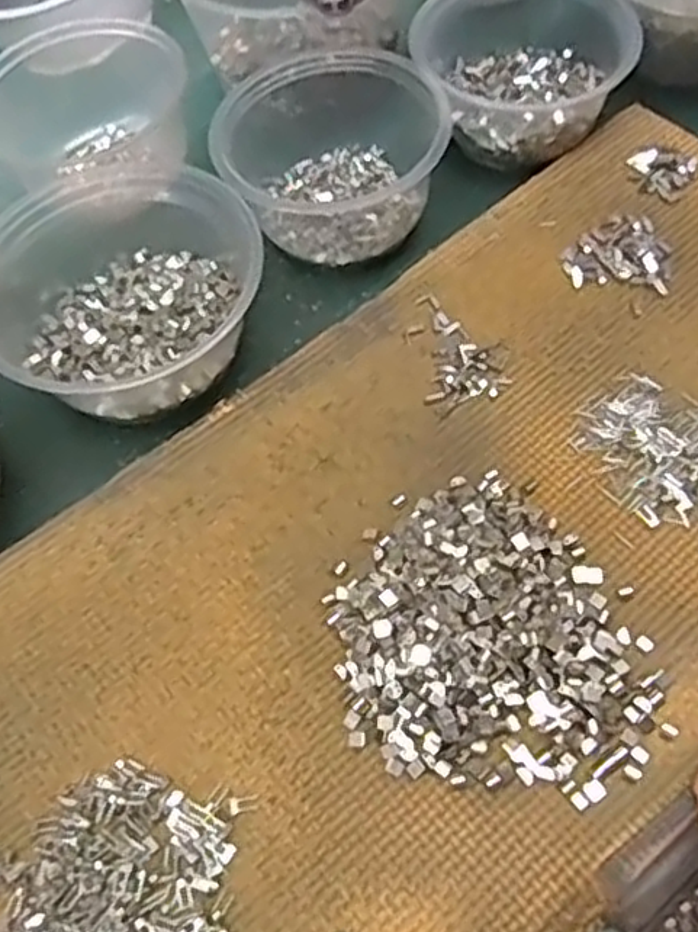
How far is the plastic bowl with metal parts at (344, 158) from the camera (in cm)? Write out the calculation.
Edges: (207, 141), (450, 141)
True span: about 12.6 cm
Span in the image = 450 - 207 = 243 px
Focal length: about 910 px
Distance from the camera = focal length * true span / span in the image = 910 * 12.6 / 243 = 47.2 cm
